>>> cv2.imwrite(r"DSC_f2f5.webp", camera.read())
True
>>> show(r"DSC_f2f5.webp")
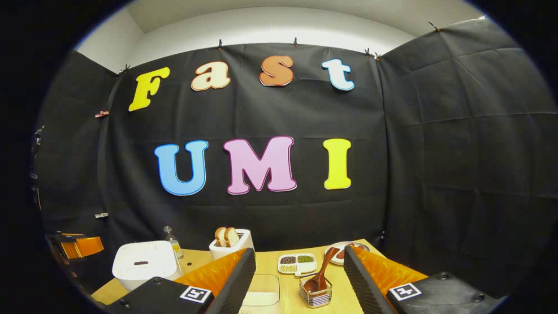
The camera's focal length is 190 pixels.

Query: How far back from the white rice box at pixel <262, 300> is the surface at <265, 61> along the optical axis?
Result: around 55.4 centimeters
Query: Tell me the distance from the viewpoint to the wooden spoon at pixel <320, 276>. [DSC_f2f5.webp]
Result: around 38.9 centimeters
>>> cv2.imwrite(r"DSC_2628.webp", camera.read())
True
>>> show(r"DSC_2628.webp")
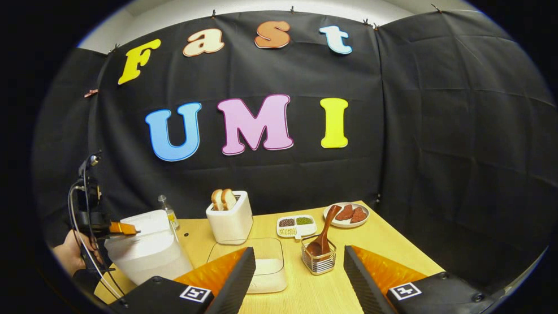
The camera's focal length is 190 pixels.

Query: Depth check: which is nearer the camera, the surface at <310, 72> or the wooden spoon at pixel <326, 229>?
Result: the wooden spoon at pixel <326, 229>
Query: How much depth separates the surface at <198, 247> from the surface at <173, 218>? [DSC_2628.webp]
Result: around 12.0 centimeters
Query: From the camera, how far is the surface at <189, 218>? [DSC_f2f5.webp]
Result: around 81.6 centimeters
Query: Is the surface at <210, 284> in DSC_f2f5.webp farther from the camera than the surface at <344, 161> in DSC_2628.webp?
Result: nope
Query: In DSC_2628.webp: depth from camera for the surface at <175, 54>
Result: around 69.5 centimeters
